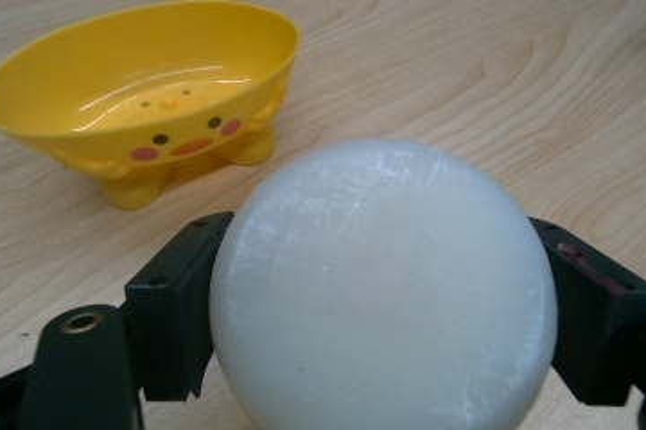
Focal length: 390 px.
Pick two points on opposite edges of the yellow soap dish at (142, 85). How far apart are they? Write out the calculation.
True span ~ 11.1 cm
Opposite edges: (28, 144), (299, 43)
Span in the image = sqrt((299 - 28)**2 + (144 - 43)**2) = 289 px
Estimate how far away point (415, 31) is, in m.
0.278
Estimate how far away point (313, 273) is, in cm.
7.0
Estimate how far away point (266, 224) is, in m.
0.074
